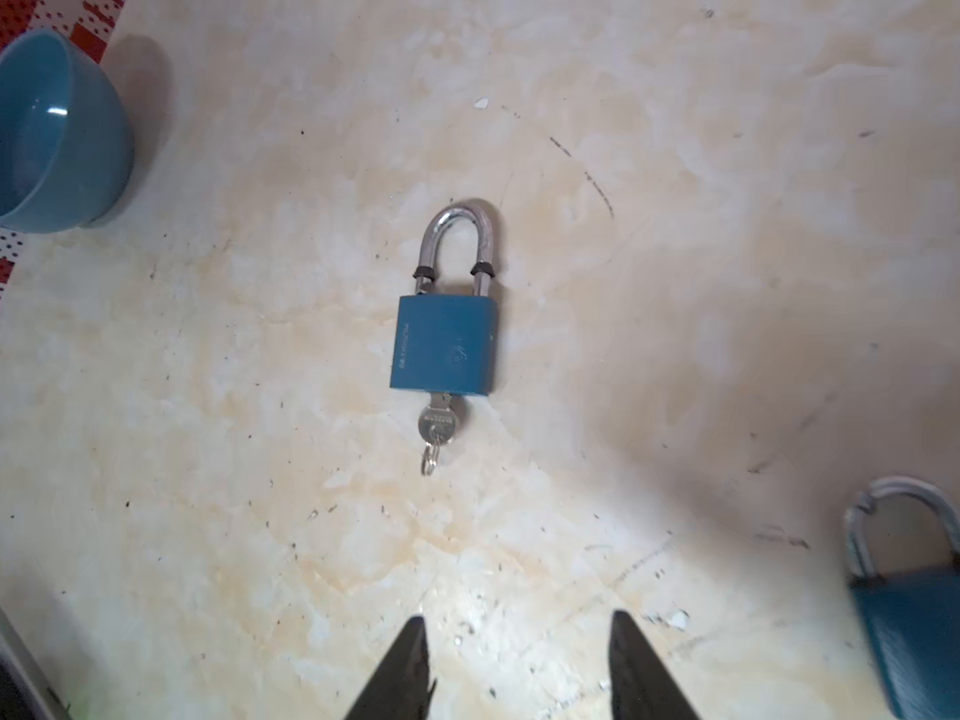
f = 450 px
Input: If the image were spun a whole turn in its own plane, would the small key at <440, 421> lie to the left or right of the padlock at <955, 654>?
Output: left
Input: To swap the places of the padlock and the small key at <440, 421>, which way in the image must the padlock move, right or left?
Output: left
